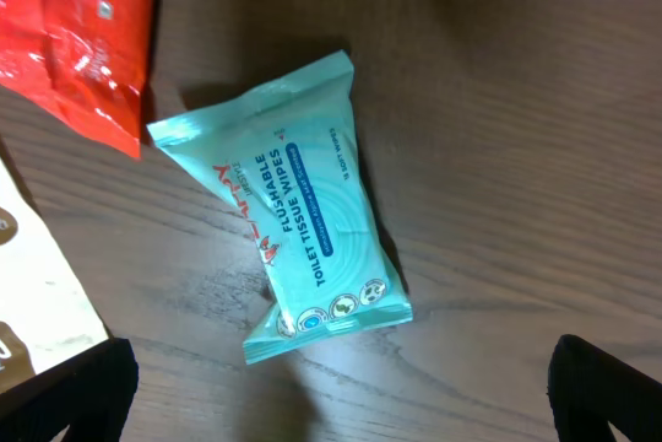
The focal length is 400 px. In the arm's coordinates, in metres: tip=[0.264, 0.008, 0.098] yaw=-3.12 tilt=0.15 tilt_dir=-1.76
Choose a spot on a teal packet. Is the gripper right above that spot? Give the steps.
Teal packet: at (264, 146)
Spot straight below the gripper: (315, 249)
Gap right in the image ~ -0.020 m
Gap up in the image ~ 0.041 m
Image right, in the arm's axes = (cos(yaw), sin(yaw)) = (cos(-3.12), sin(-3.12)) = (-1.000, -0.022)
Image up, in the arm's axes = (-sin(yaw), cos(yaw)) = (0.022, -1.000)
Move = gap right * image right + gap up * image up = -0.020 * (-1.000, -0.022) + 0.041 * (0.022, -1.000) = (0.021, -0.041) m
Target = tip + move = (0.264, 0.008) + (0.021, -0.041) = (0.285, -0.033) m
Length of the move = sqrt(0.021**2 + (-0.041)**2) = 0.046 m
Lined up (within 0.02 m)? 0.046 >= 0.02, so no
